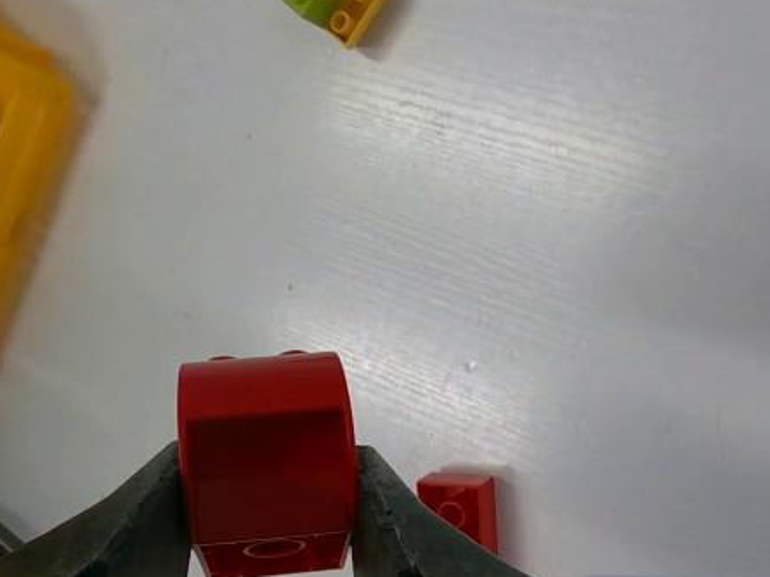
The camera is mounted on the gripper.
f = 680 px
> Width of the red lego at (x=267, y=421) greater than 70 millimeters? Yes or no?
No.
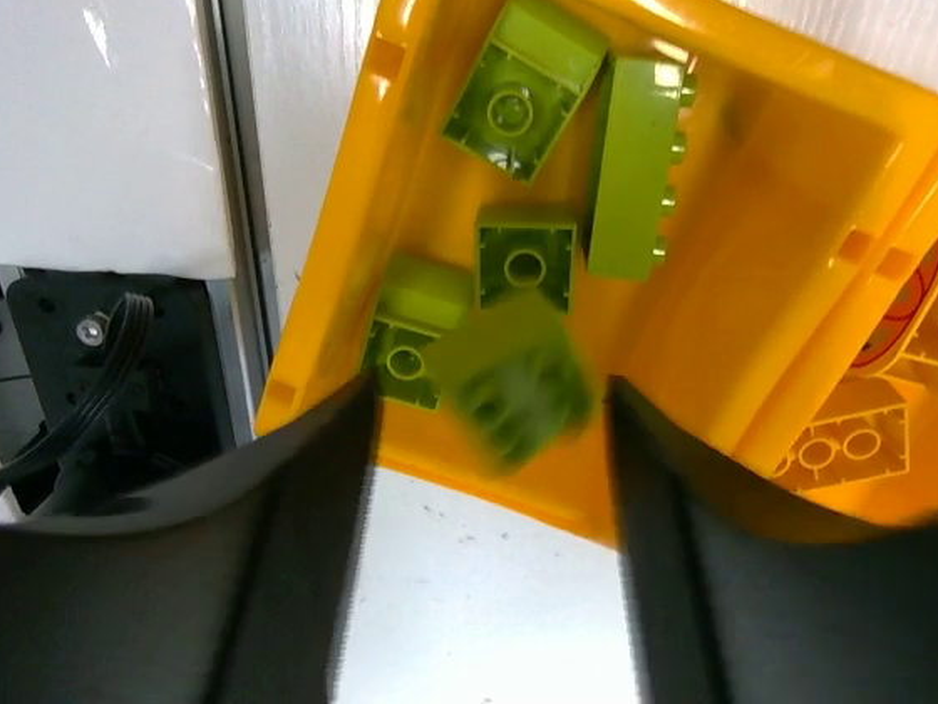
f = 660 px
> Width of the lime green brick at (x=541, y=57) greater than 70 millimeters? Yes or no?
No.
